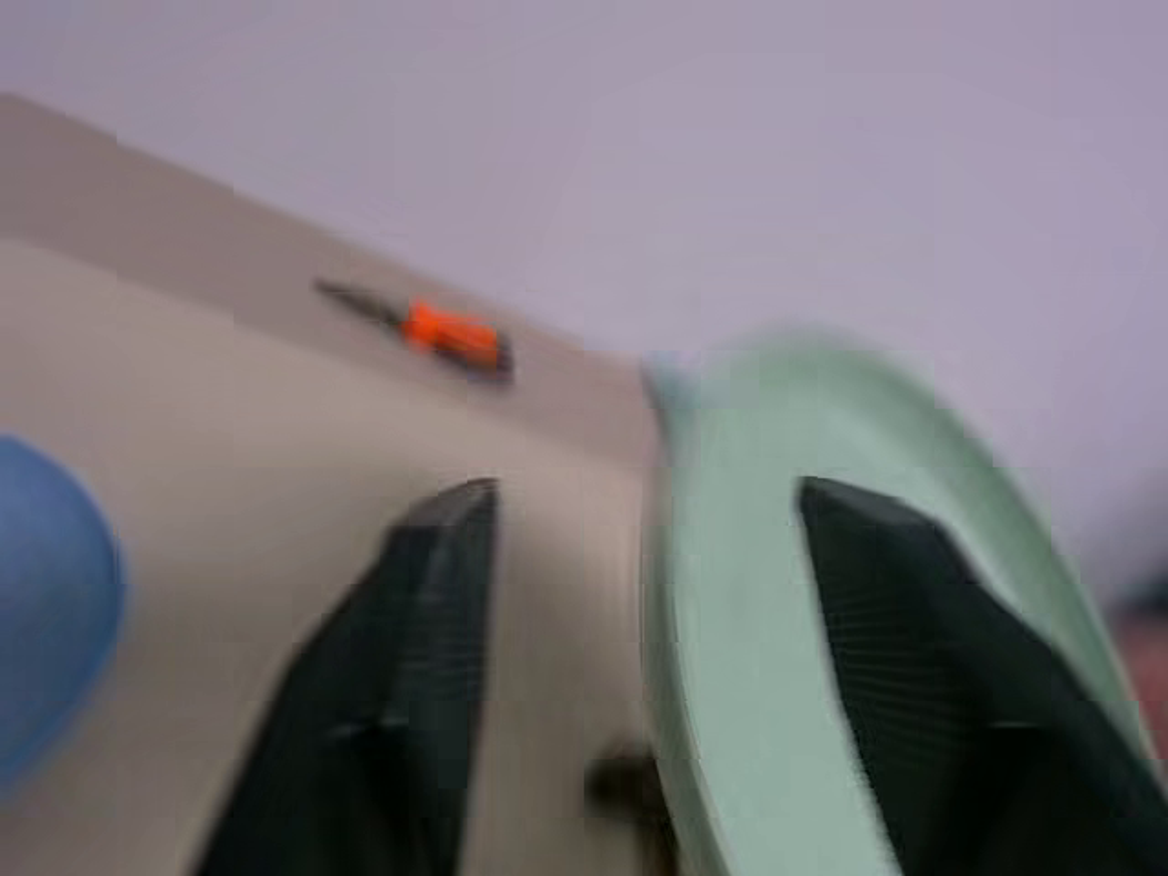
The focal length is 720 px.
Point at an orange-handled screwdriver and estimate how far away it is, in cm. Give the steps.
Position in the image: (446, 334)
Opposite edges: (324, 279), (513, 363)
Size in the image = sqrt((513 - 324)^2 + (363 - 279)^2) = 207 px
Physical size: about 15.5 cm
Distance = focal length * physical size / size in the image = 720 * 15.5 / 207 = 53.9 cm
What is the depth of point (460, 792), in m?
0.08
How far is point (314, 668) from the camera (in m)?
0.07
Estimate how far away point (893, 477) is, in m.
0.23
